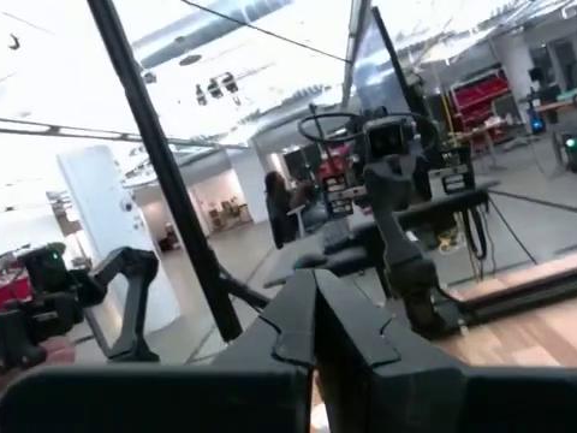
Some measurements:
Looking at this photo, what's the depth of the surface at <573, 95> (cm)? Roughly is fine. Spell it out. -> Four hundred fifty centimetres
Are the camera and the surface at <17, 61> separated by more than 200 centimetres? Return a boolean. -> True
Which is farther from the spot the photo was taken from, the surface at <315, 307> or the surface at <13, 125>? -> The surface at <13, 125>
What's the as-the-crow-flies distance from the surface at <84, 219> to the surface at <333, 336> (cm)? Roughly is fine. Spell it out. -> Four hundred seventy-nine centimetres
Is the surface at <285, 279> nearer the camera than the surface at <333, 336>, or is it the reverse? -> The surface at <333, 336>
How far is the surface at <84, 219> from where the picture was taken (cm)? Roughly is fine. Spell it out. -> Four hundred twenty-eight centimetres
